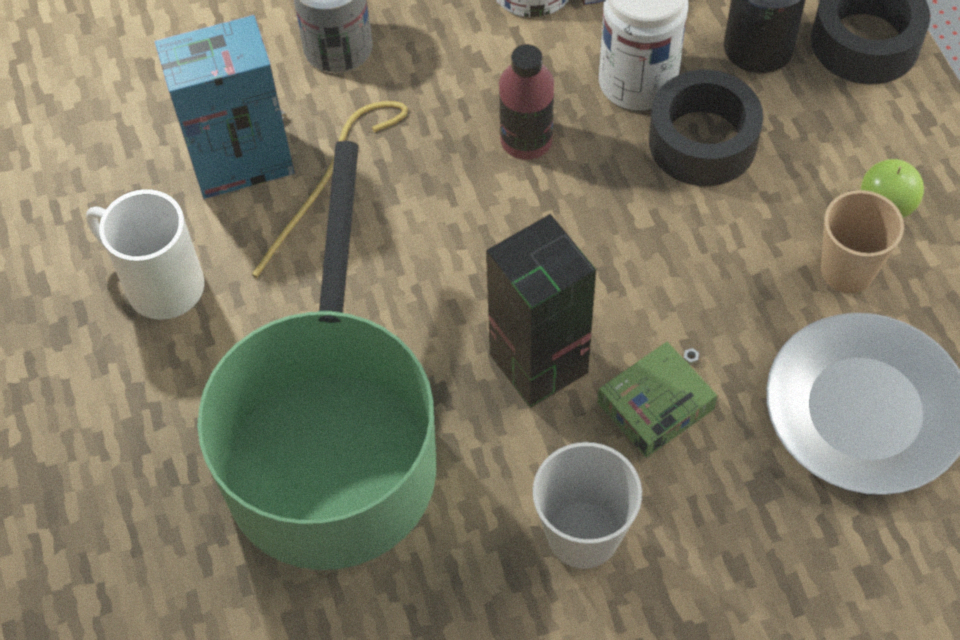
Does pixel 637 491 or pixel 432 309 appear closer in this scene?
pixel 637 491

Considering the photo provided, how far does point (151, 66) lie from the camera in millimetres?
1646

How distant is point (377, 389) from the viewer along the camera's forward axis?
4.736ft

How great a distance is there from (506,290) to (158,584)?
0.402m

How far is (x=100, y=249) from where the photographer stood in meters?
1.533

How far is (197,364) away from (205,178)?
19.4cm

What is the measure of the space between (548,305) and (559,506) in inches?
7.75

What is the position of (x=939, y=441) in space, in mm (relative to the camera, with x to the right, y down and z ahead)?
(415, 110, 1395)

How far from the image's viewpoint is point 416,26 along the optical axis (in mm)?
1664

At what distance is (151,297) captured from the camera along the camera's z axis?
4.773 feet

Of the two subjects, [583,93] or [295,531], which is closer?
[295,531]

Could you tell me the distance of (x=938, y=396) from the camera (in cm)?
141.9

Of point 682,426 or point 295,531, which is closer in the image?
point 295,531

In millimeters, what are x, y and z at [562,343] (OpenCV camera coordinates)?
(73, 21, 1364)

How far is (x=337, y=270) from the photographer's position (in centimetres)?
137.1

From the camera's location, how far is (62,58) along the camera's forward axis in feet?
5.426

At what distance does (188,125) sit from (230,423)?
11.29 inches
